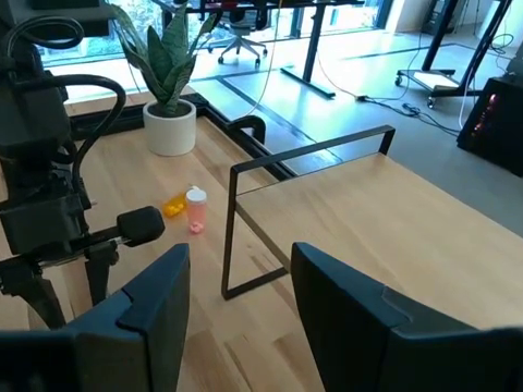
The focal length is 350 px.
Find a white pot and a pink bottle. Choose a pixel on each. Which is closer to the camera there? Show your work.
White pot: pixel (170, 132), depth ≈ 63.2 cm
Pink bottle: pixel (197, 207), depth ≈ 46.9 cm
Compare the depths: 46.9 < 63.2
Closer to the camera: pink bottle
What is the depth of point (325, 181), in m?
0.36
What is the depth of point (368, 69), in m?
3.70
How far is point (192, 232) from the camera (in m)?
0.50
